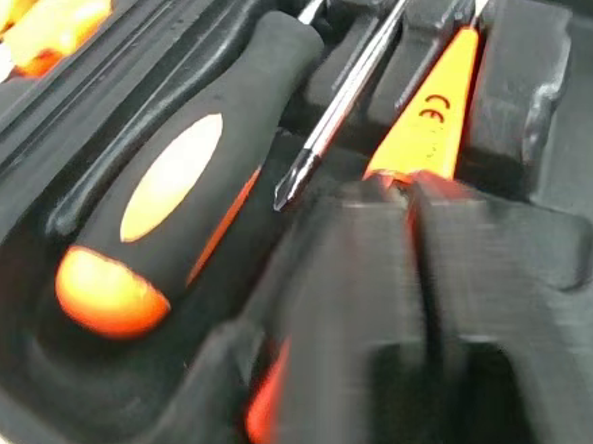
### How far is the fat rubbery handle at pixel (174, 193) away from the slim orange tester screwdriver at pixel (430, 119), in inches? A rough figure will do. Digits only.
2

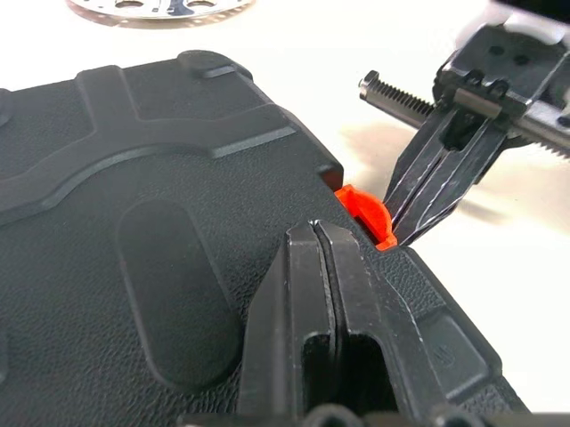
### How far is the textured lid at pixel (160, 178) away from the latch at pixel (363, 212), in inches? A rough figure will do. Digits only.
3

